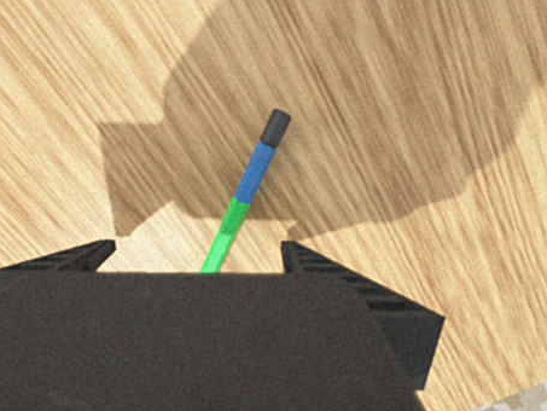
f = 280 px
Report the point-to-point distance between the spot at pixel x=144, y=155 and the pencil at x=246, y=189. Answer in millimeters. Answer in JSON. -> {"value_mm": 49}
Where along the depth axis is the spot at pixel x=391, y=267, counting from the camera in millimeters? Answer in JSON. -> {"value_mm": 144}
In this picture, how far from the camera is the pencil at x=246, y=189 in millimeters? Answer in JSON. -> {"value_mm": 121}
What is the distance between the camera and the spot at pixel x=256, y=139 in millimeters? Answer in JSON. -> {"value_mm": 122}
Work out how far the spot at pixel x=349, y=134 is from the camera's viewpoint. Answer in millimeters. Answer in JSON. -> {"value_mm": 123}
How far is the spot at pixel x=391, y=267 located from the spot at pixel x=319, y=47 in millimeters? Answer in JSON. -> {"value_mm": 108}
